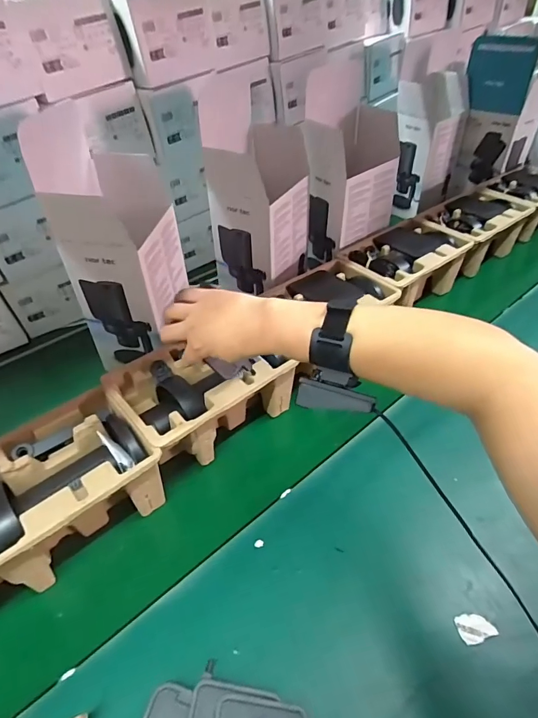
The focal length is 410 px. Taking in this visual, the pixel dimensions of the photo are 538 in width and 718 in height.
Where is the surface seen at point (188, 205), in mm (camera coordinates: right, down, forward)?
(-162, -307, 818)

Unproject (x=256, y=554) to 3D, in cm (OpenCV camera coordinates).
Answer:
(-1.4, 21.9, 45.7)

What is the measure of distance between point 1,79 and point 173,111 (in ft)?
0.831

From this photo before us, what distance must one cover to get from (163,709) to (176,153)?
0.788 meters

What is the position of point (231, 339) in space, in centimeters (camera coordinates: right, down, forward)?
(-3.6, -1.9, 39.4)

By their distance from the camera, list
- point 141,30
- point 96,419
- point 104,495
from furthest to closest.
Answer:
point 141,30 → point 96,419 → point 104,495

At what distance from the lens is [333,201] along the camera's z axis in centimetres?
73.3

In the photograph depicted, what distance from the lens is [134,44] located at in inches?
24.49

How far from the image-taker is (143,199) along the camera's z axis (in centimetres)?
65.5

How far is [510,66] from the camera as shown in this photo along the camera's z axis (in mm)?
936

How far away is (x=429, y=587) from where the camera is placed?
436 millimetres

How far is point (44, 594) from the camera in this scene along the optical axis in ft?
1.449

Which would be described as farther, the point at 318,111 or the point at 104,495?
the point at 318,111

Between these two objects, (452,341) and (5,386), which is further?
(5,386)

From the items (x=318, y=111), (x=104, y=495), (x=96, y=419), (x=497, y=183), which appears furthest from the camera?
(x=497, y=183)

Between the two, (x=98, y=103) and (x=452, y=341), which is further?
(x=98, y=103)

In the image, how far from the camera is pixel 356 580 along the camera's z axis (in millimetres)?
452

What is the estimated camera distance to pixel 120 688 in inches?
14.70

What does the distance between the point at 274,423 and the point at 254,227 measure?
312 millimetres

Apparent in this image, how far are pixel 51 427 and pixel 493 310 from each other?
0.960m

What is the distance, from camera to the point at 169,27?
25.07 inches

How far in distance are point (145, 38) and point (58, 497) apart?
657 mm

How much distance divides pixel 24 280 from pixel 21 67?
30.3cm
